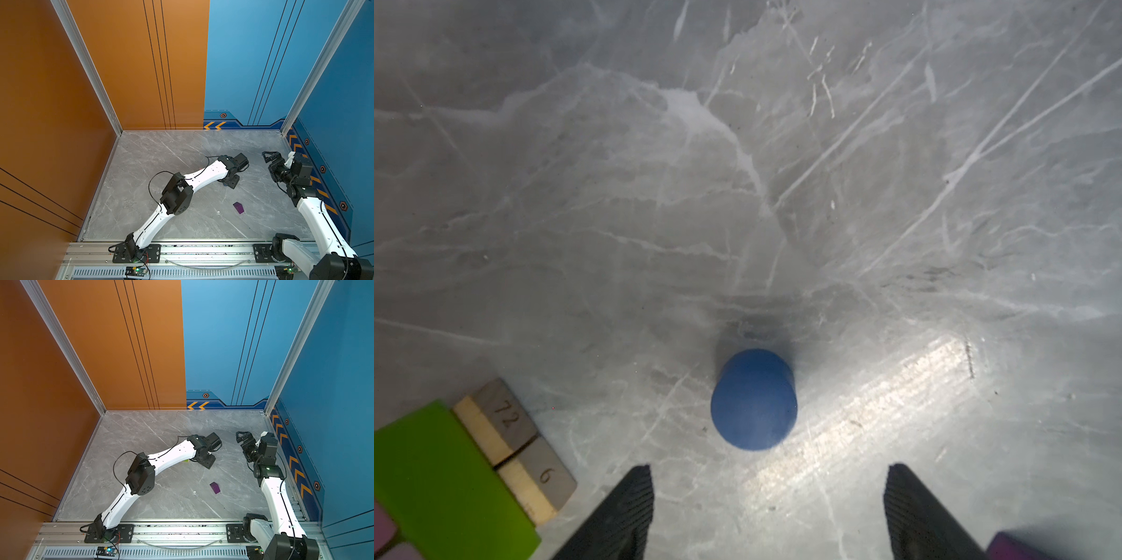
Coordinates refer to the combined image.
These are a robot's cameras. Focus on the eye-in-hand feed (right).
In this image, the lime-green bar @ (x=437, y=499) sits on the gripper's left.
Counting only the direction the gripper points, the lime-green bar @ (x=437, y=499) is ahead of the jaw tips by 0.3 inches.
Measured left/right from the fingertips, the blue cylinder @ (x=752, y=400) sits 0.2 inches to the left.
In the wrist view, the vertical jog that puts the tool tip in line with the lime-green bar @ (x=437, y=499) is 0.6 inches down.
